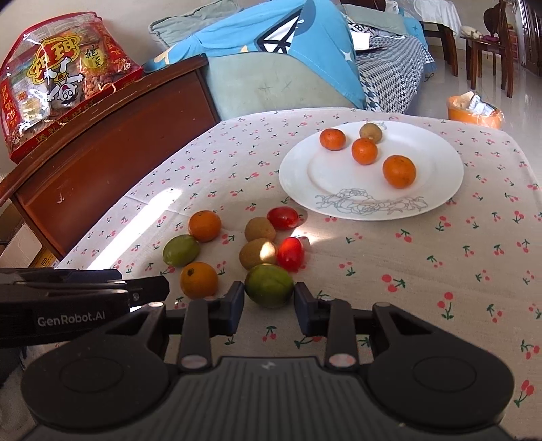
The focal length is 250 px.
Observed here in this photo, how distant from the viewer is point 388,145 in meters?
0.27

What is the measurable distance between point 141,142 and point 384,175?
16.10 inches

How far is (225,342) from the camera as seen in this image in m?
0.16

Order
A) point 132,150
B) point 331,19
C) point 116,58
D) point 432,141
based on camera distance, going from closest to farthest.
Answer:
point 432,141 < point 331,19 < point 132,150 < point 116,58

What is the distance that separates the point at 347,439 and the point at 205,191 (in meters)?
0.31

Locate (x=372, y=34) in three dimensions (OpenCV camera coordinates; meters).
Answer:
(0.678, -1.252, 1.175)

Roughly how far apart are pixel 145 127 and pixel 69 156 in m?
0.16

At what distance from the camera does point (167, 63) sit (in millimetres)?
506

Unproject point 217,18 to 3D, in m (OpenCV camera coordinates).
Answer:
(-0.194, -0.805, 0.709)

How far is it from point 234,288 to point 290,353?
60 millimetres

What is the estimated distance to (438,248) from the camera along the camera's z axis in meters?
0.16

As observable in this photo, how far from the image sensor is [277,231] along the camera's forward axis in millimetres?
226

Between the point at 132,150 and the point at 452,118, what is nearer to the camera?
the point at 132,150

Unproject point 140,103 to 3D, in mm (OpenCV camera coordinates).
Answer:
(-234, -228, 382)

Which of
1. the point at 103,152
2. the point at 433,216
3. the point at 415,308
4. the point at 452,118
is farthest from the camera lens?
the point at 452,118

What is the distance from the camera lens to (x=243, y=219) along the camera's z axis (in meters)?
0.25

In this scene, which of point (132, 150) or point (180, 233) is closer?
point (180, 233)

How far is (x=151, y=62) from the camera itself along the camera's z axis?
21.73 inches

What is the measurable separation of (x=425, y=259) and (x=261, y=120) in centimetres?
40.8

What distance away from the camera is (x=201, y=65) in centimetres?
44.9

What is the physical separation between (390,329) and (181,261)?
19.3 centimetres

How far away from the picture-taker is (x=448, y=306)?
128mm
